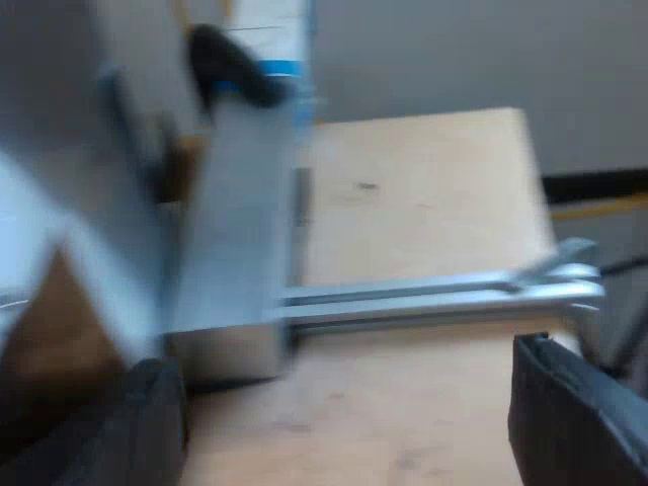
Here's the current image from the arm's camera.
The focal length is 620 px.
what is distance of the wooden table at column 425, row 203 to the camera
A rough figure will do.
approx. 23 in

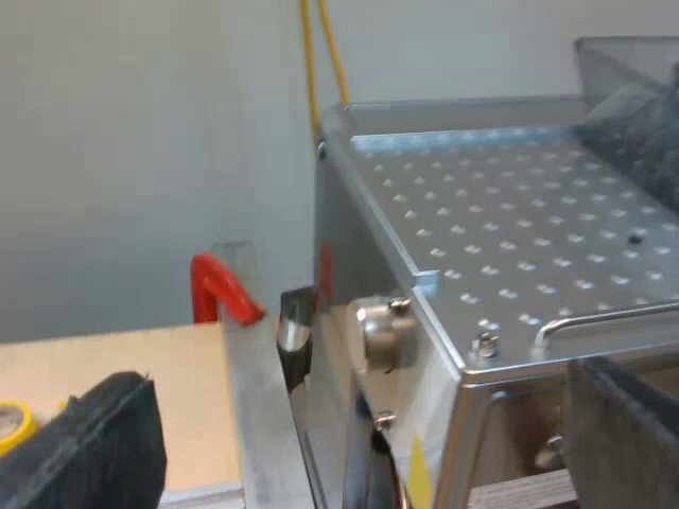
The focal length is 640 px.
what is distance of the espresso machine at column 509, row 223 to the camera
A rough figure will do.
approx. 13 in

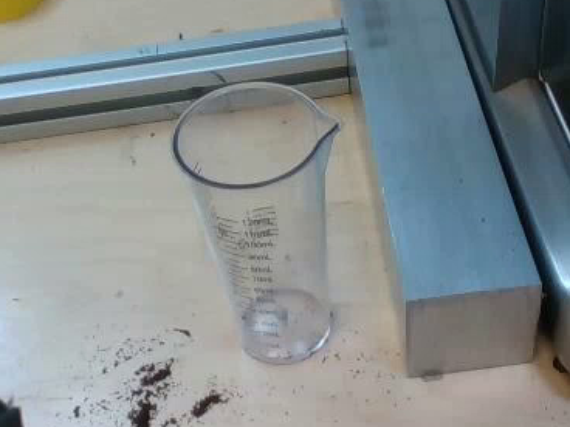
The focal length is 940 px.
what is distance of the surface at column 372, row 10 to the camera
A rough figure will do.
approx. 19 in

